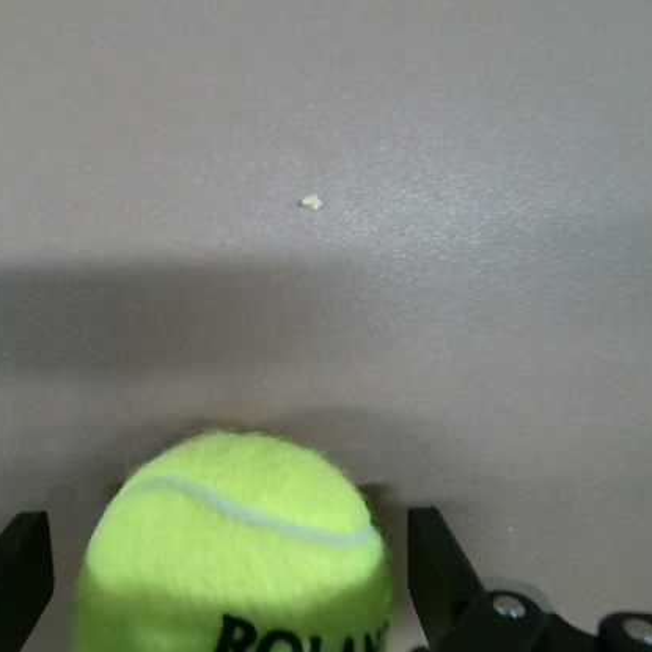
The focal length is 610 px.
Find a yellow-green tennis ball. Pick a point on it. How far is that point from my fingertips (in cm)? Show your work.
Where the fingertips would meet: at (230, 523), depth: about 16.4 cm
Yellow-green tennis ball: at (238, 560), depth: about 10.8 cm
Forward = object depth - fingertip depth = 10.8 - 16.4 = -5.6 cm
Right of the fingertips: about 0.5 cm
Down from the fingertips: about -1.4 cm
Total distance = sqrt(forward^2 + right^2 + down^2) = sqrt((-5.6)^2 + 0.5^2 + (-1.4)^2) = 5.8 cm
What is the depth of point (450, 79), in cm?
15.5
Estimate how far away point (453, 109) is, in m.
0.155
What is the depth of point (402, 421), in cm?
16.0
